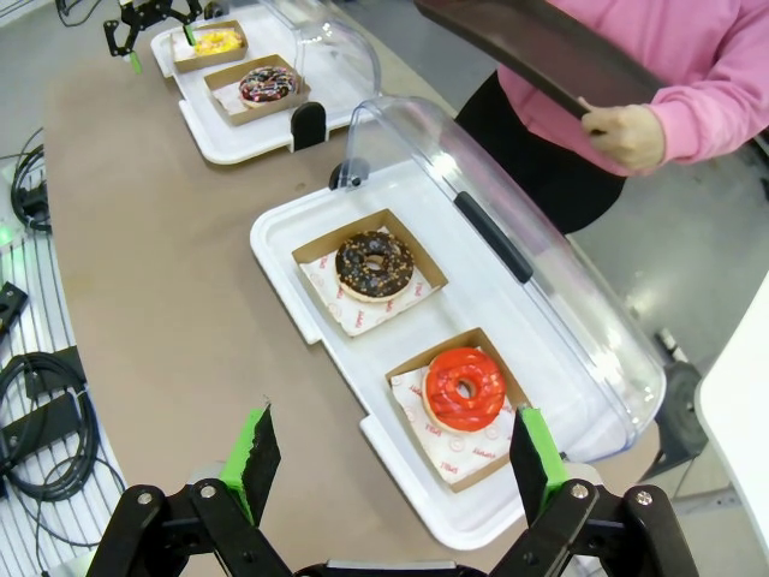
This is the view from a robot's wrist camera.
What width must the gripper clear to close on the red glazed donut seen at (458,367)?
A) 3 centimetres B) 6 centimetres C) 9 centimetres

C

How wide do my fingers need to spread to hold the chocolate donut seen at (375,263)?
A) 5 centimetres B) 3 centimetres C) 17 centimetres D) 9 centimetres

D

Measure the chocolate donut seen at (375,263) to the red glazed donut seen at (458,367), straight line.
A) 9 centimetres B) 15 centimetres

B

